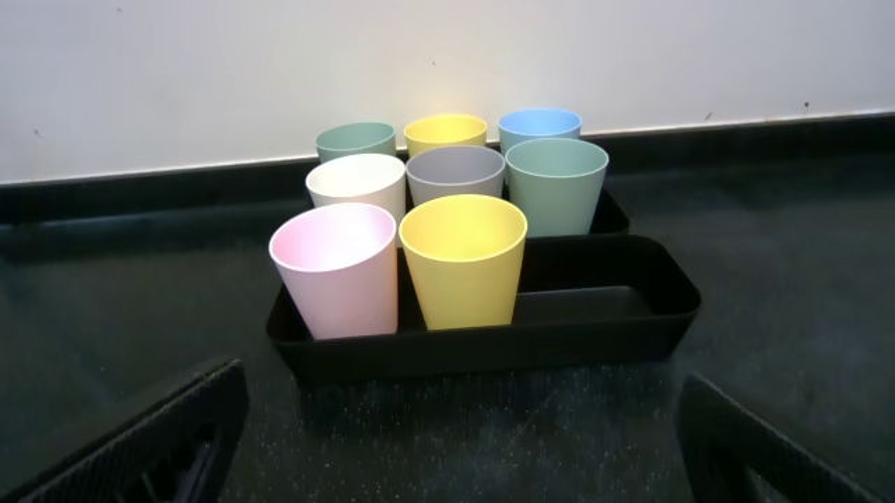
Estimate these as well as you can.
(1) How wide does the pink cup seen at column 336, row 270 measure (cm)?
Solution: 6.5cm
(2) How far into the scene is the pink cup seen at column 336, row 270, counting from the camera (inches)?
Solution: 9.5in
